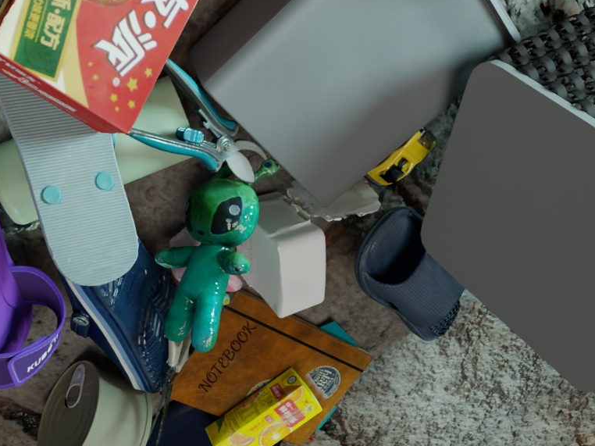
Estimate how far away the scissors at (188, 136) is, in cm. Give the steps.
Edges: (167, 59), (273, 174)
Real size across the view: about 13.1 cm
Apparent size = sqrt((273 - 167)^2 + (174 - 59)^2) = 156 px
Focal length: about 720 px
Distance from the camera = focal length * real size / apparent size = 720 * 13.1 / 156 = 60.5 cm
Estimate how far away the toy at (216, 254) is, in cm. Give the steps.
Edges: (242, 181), (166, 338)
Real size across the view: about 16.8 cm
Apparent size = sqrt((242 - 166)^2 + (338 - 181)^2) = 174 px
Distance from the camera = focal length * real size / apparent size = 720 * 16.8 / 174 = 69.5 cm
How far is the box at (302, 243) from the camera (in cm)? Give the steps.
Edges: (363, 180), (280, 317)
Real size across the view: about 16.6 cm
Apparent size = sqrt((363 - 280)^2 + (317 - 180)^2) = 160 px
Distance from the camera = focal length * real size / apparent size = 720 * 16.6 / 160 = 74.7 cm
